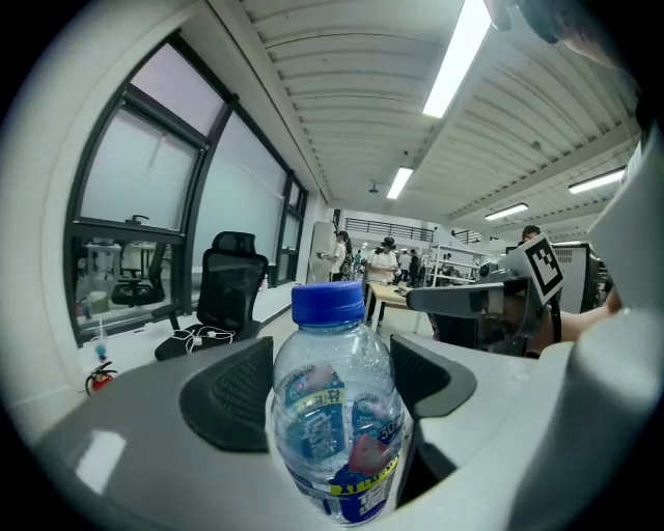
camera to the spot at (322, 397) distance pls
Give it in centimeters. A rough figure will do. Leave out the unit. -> 5
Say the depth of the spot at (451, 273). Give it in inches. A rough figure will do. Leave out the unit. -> 142
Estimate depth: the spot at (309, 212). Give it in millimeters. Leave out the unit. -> 3669
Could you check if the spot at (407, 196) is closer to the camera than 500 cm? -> Yes
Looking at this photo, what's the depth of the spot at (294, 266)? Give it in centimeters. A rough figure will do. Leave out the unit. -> 368
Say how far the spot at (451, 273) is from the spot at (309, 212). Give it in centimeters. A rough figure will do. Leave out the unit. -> 406
